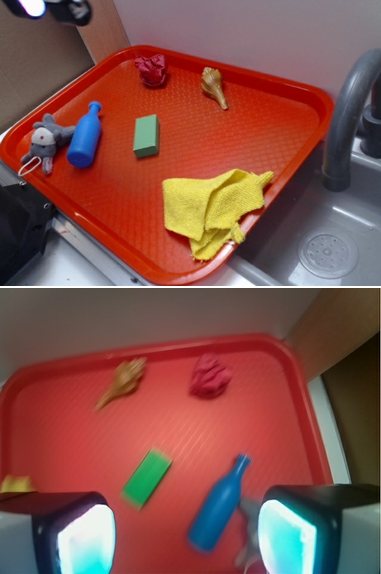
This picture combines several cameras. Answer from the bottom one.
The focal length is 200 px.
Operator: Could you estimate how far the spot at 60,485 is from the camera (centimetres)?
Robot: 22.4
